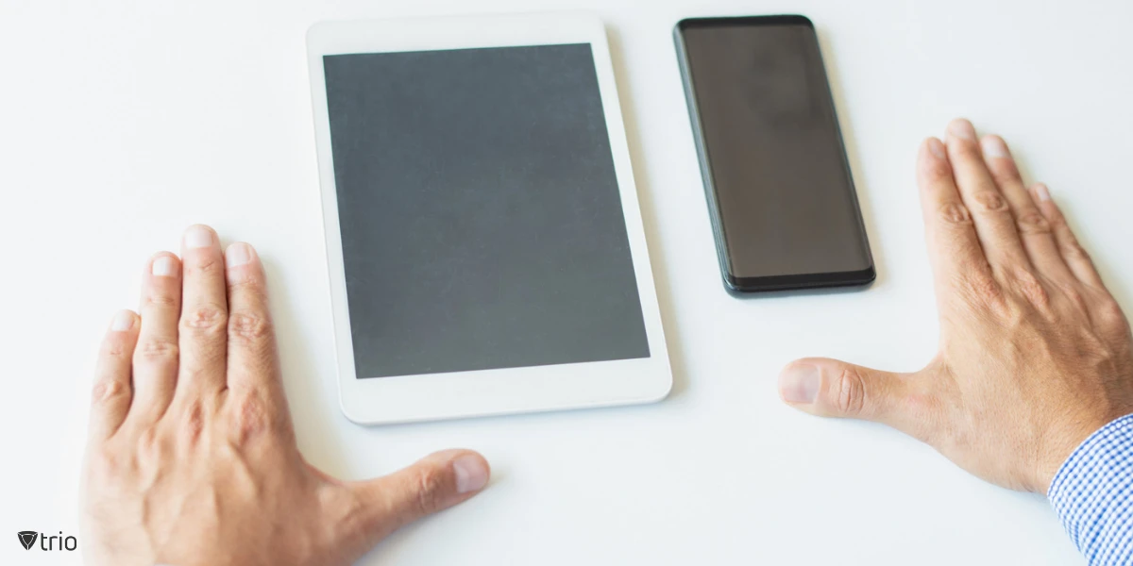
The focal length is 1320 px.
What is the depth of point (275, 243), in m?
0.590
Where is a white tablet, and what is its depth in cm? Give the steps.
Position in the image: (481, 219)
Edge pixels: (426, 22), (534, 408)
Size in the image = √((534 - 426)² + (408 - 22)²) = 401 px
True size ≈ 17.9 cm
Distance from the camera = focal length · true size / size in the image = 1320 · 17.9 / 401 = 58.9 cm
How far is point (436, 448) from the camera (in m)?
0.557
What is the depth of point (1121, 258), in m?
0.635
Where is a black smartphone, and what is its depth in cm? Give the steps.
Position in the image: (771, 154)
Edge pixels: (731, 18), (810, 285)
Size in the image = √((810 - 731)² + (285 - 18)²) = 278 px
True size ≈ 13.1 cm
Distance from the camera = focal length · true size / size in the image = 1320 · 13.1 / 278 = 62.2 cm
